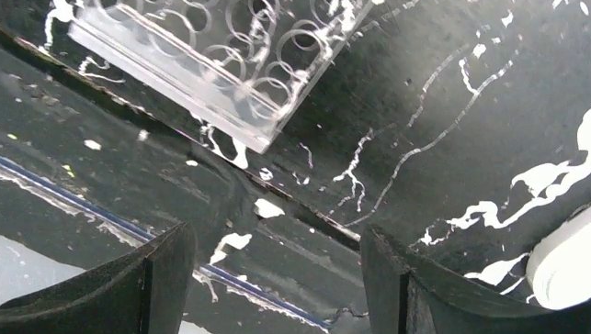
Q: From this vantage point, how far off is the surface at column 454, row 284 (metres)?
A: Roughly 0.086 m
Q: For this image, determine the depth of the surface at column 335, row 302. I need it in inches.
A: Roughly 9.4 in
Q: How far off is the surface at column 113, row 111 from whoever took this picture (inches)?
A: Roughly 7.4 in
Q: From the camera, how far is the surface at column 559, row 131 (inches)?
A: Roughly 6.6 in
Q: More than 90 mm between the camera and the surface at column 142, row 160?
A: Yes
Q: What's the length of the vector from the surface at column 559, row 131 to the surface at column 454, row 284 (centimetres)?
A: Roughly 12.0 cm
